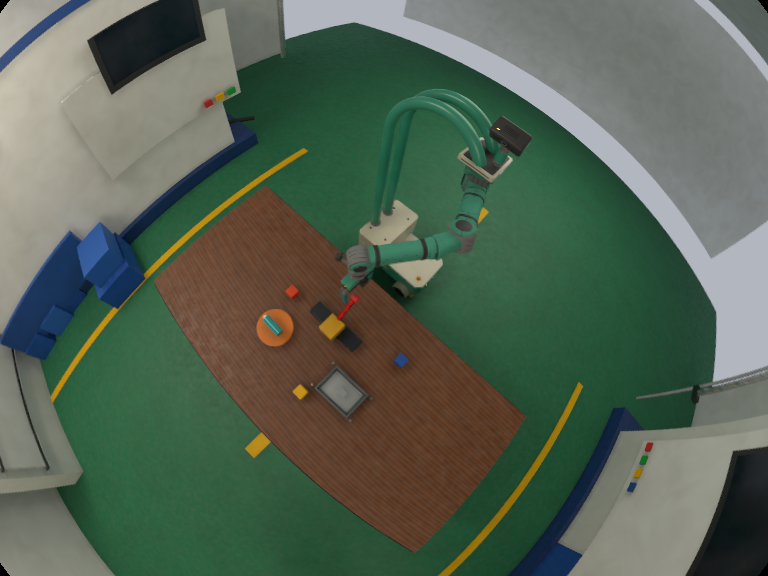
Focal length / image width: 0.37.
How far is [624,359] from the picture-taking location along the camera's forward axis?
239.3 centimetres

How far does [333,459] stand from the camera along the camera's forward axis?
109.2 cm

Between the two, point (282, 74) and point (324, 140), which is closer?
point (324, 140)

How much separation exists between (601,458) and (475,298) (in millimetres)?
2092

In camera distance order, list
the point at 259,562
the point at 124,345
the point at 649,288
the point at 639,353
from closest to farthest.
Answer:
the point at 259,562, the point at 124,345, the point at 639,353, the point at 649,288

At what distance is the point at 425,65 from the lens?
13.395 ft

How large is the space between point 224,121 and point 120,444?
10.860 feet

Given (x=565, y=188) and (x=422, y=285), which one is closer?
(x=422, y=285)

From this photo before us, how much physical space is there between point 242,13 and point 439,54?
3.900 m

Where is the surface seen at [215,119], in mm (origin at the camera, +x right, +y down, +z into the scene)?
(-1710, -1710, 2181)

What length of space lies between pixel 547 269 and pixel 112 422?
4566 mm

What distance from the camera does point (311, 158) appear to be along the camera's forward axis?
2.802 m

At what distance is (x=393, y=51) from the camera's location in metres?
4.215

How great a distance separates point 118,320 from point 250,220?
77.21 inches

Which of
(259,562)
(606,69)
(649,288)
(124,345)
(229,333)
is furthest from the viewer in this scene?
(606,69)

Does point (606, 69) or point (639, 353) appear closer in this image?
point (639, 353)

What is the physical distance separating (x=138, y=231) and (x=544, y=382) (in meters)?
4.304

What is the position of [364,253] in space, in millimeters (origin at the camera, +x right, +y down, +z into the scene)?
(-62, -110, 906)

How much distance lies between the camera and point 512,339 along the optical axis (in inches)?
91.31

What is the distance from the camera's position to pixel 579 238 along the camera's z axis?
2.920 m

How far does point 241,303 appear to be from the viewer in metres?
1.299

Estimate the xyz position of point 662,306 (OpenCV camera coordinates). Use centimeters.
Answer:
(416.8, 27.7, 279.9)

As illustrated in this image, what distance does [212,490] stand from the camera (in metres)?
1.537
